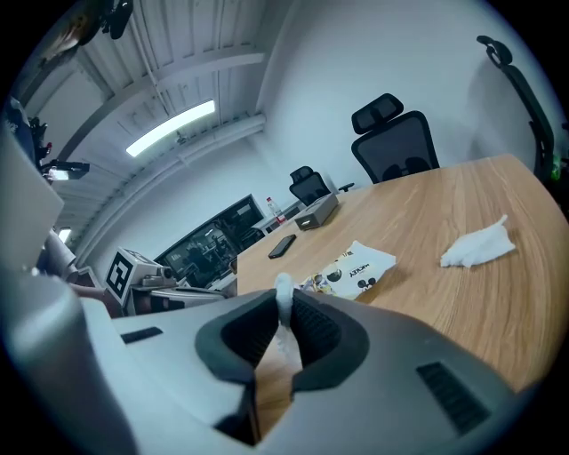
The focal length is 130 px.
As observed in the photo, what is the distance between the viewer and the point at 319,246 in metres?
0.40

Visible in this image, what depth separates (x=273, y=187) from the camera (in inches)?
116.99

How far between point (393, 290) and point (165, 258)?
3600 millimetres

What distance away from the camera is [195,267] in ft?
8.55

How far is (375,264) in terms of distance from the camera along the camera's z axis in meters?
0.17

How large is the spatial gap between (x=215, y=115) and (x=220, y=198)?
170.2 cm

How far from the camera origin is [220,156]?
257.6cm

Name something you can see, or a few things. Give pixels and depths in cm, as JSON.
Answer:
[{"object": "small white wet wipe", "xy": [283, 289], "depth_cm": 10.1}]

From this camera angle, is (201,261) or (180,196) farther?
(201,261)

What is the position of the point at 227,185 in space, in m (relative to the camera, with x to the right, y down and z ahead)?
(-1.198, -0.856, 2.671)

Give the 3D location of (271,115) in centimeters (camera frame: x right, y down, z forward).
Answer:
(-21.4, -196.9, 199.6)

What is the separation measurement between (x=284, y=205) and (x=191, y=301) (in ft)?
9.02

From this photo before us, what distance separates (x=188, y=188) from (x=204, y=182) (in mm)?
366

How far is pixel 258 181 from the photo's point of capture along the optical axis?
9.411 feet

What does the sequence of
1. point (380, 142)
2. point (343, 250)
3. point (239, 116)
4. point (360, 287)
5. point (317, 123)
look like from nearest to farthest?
point (360, 287) → point (343, 250) → point (380, 142) → point (317, 123) → point (239, 116)

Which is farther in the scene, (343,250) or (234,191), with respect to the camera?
(234,191)

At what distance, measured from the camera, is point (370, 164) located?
77.5 cm

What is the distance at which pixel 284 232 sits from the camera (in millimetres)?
779
